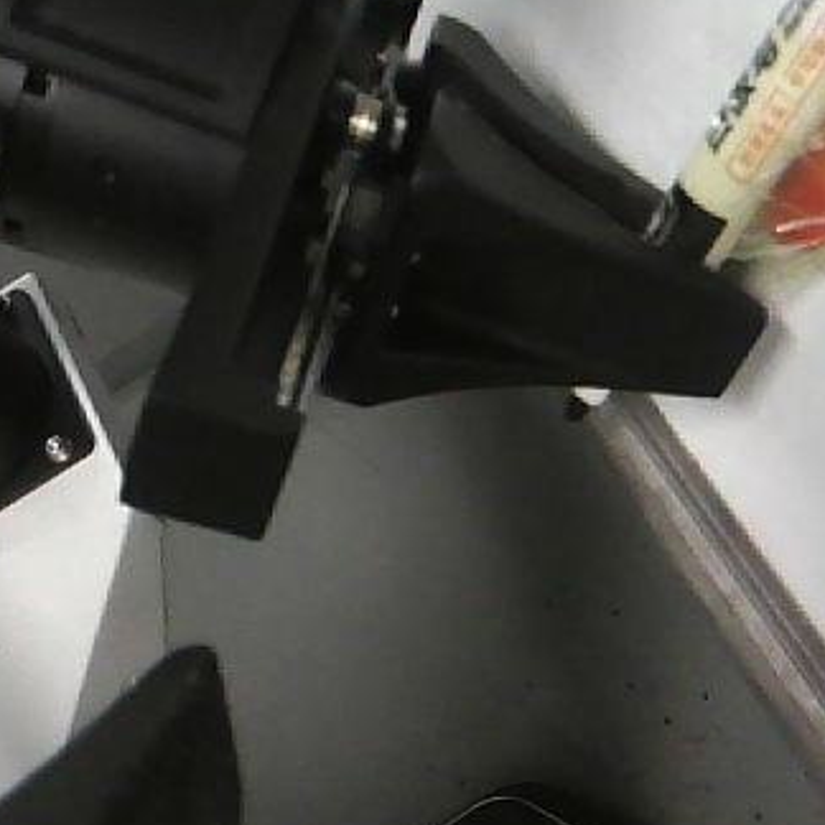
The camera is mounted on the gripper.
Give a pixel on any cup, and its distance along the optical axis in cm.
I can't find the cup in this picture.

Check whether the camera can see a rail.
yep

